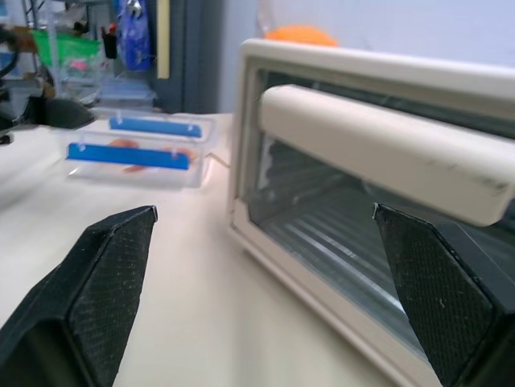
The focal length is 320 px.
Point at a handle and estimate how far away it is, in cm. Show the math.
Location: (379, 153)
Endpoints: (378, 185), (396, 111)
Size in the image = √((396 − 378)² + (185 − 111)²) = 76 px
Real size ≈ 3.3 cm
Distance = focal length × real size / size in the image = 320 × 3.3 / 76 = 13.9 cm
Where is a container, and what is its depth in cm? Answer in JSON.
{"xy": [145, 148], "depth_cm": 39.3}
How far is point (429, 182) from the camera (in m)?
0.12
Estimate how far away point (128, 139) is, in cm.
40.6
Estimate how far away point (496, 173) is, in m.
0.11
